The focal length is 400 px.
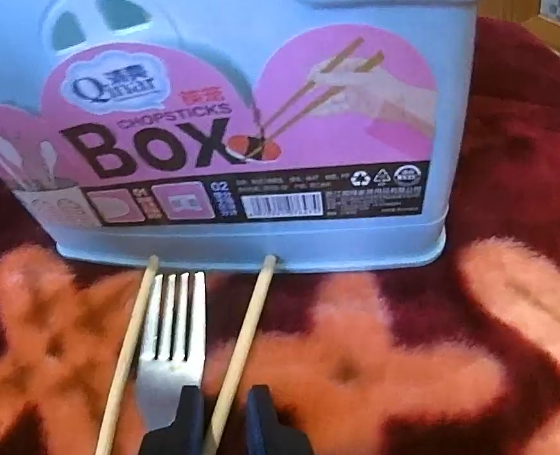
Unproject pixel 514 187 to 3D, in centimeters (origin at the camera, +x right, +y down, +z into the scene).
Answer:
(11.7, -2.5, 17.2)

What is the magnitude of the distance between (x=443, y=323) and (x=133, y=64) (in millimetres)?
127

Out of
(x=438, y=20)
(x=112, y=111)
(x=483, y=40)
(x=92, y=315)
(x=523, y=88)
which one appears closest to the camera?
(x=438, y=20)

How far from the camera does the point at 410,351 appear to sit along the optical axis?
12.3 cm

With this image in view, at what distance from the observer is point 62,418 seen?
0.117 metres

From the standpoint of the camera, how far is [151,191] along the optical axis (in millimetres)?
131

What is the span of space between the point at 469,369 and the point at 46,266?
0.639 ft

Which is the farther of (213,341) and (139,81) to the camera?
(213,341)

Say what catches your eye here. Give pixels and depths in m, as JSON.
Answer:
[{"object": "metal fork", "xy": [173, 353], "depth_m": 0.132}]

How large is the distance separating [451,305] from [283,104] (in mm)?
92

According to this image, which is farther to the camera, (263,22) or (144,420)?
(144,420)

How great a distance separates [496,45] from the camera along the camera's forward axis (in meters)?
0.281

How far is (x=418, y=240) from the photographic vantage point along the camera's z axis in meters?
0.144

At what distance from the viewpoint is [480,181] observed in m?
0.177

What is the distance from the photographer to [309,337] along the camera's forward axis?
0.131 m

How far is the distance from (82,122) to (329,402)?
4.56 inches

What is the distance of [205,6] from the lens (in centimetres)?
8.0

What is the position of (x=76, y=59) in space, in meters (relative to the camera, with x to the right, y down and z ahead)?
(-0.052, -0.049, 0.090)
